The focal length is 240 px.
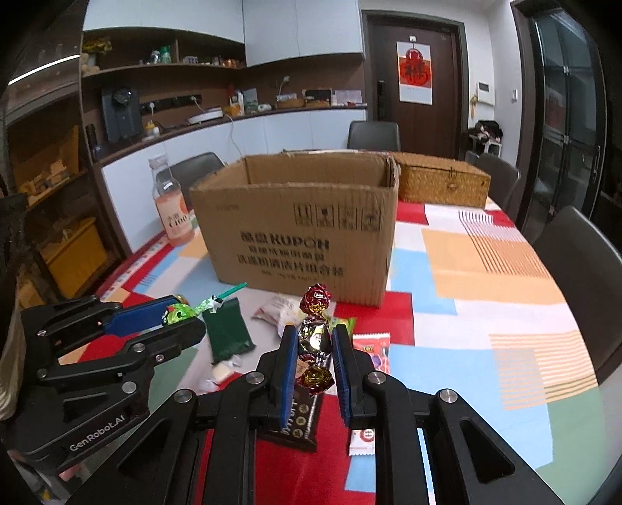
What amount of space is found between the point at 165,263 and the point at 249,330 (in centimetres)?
26.1

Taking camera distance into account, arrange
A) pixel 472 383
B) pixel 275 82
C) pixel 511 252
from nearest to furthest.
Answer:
pixel 472 383 → pixel 511 252 → pixel 275 82

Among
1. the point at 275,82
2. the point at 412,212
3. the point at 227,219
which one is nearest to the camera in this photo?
the point at 227,219

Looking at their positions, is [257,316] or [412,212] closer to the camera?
[257,316]

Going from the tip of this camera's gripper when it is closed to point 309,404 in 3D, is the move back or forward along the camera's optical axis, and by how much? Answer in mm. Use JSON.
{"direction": "forward", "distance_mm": 50}

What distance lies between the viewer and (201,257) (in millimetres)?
402

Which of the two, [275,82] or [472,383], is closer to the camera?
[472,383]

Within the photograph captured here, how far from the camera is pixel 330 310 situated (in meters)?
0.286

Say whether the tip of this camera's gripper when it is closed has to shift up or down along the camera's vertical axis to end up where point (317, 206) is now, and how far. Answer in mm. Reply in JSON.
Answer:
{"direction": "up", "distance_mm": 93}

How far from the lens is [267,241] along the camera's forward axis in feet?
0.850

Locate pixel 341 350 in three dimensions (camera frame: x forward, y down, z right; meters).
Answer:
(0.095, 0.034, 0.011)

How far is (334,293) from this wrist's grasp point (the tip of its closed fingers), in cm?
15.8

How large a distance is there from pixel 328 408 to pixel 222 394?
15.5cm

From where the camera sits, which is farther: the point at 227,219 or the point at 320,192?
the point at 227,219

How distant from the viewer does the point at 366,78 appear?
5.366 ft

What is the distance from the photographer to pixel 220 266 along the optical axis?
0.312 metres

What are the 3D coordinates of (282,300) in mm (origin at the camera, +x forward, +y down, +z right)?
(265, 36, -36)

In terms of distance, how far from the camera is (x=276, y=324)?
25.7 centimetres

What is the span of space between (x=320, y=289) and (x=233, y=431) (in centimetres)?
9.7

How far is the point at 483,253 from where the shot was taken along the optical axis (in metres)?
0.356

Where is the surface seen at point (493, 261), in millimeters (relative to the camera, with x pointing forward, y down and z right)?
(335, -11, 312)

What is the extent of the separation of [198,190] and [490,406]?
38.8 cm

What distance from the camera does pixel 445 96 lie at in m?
1.642

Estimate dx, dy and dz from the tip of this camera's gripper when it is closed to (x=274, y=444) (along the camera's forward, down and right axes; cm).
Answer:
(3.3, 11.5, -3.6)

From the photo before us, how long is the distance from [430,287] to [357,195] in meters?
0.185

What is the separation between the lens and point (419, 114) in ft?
6.064

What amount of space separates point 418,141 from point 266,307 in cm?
247.9
